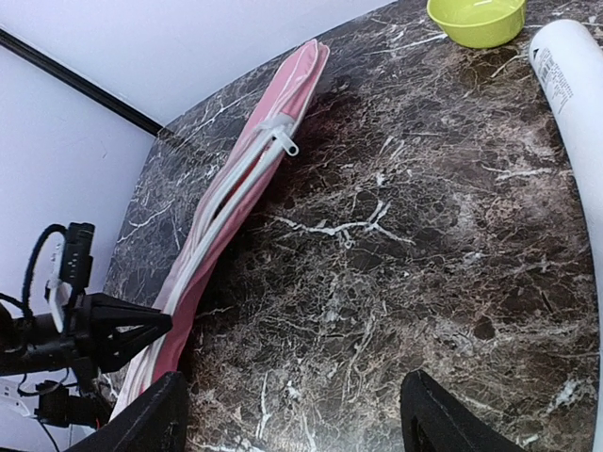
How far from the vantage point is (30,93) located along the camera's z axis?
2.015 feet

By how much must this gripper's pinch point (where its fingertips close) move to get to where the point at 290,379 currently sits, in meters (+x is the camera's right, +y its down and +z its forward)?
(-0.002, 0.091, 0.186)

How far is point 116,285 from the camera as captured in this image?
64.9 centimetres

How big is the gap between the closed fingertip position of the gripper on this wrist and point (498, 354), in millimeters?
168

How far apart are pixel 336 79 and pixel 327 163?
141mm

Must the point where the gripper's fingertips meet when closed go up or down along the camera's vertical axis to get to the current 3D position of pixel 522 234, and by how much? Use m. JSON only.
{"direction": "up", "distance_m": 0.046}

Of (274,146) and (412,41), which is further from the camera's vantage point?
(412,41)

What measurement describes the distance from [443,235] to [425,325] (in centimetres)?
7.2

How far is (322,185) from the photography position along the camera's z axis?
35.0 cm

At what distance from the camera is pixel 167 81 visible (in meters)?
0.71

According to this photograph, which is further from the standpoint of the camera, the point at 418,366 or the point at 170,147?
the point at 170,147

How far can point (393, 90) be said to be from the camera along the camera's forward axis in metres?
0.33

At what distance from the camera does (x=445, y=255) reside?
23.3 centimetres

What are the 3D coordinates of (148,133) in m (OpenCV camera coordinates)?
(-0.444, -0.287, 0.898)

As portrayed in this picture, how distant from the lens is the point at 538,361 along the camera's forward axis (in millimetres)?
158

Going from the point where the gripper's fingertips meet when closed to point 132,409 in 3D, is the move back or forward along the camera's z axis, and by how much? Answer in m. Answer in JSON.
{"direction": "back", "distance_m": 0.026}

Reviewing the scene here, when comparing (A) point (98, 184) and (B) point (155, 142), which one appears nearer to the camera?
(A) point (98, 184)

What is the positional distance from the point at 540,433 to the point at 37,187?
0.97 meters

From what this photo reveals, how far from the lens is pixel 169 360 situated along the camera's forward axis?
12.89 inches

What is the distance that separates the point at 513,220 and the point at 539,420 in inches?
5.71

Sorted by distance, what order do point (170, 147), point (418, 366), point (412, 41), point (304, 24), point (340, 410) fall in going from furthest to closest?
1. point (170, 147)
2. point (304, 24)
3. point (412, 41)
4. point (340, 410)
5. point (418, 366)

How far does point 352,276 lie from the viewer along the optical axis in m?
0.28

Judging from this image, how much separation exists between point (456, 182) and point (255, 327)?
9.62 inches

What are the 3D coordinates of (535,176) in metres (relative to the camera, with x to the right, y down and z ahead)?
(0.190, -0.039, 0.202)

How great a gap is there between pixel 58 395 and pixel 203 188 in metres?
0.49

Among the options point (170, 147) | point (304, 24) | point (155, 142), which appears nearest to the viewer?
point (304, 24)

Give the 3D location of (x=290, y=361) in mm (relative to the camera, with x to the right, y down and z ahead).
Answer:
(-2, 127, 288)
